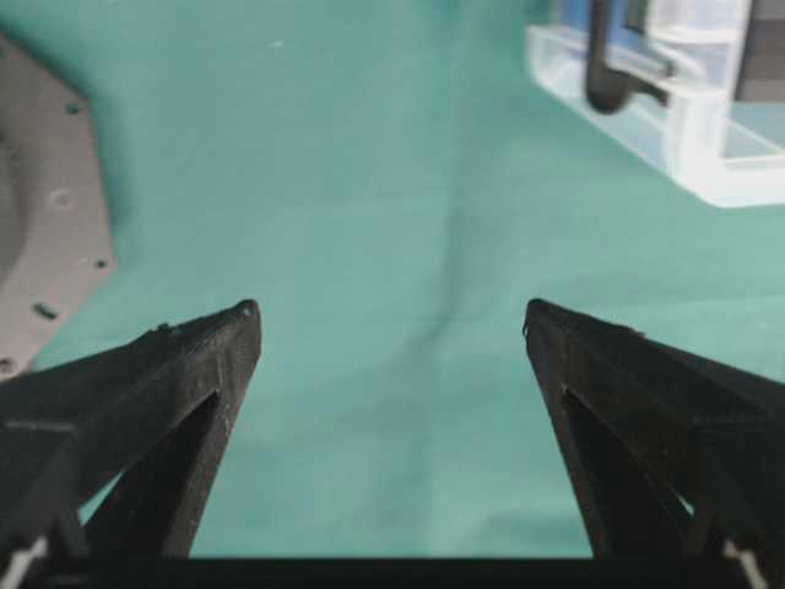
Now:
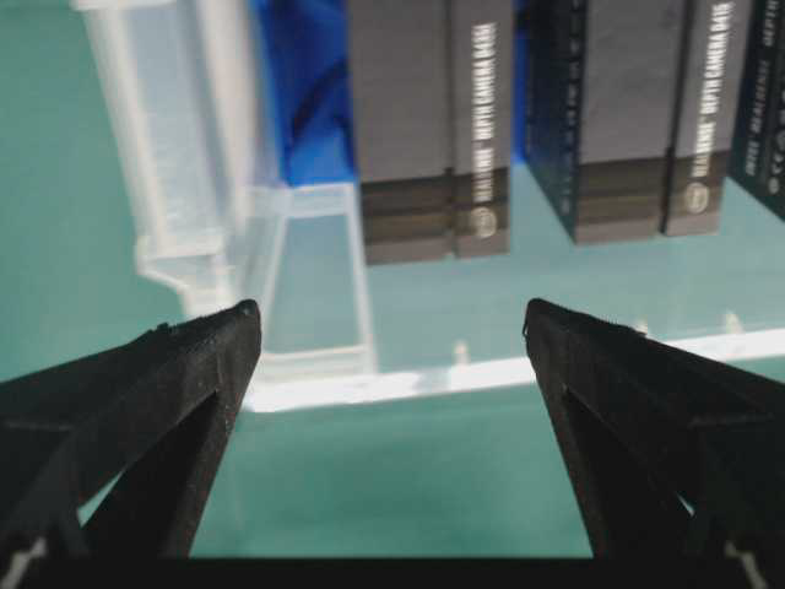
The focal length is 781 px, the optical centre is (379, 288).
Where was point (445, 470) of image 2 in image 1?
hidden
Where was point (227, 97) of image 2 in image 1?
out of view
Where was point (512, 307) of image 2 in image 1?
out of view
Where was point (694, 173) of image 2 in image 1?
out of view
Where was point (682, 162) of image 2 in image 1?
out of view
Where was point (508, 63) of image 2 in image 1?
out of view
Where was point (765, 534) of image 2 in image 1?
on the gripper
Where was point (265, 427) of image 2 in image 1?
[478, 316]
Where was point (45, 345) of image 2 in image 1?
[295, 221]
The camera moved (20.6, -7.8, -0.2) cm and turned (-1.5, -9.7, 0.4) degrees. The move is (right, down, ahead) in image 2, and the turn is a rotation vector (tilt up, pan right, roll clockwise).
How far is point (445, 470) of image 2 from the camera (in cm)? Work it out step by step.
Match in image 1: hidden, so can't triangulate
Depth ≈ 48.5 cm
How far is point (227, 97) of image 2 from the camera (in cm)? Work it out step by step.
Match in image 1: out of view, so can't triangulate
Depth ≈ 25.1 cm
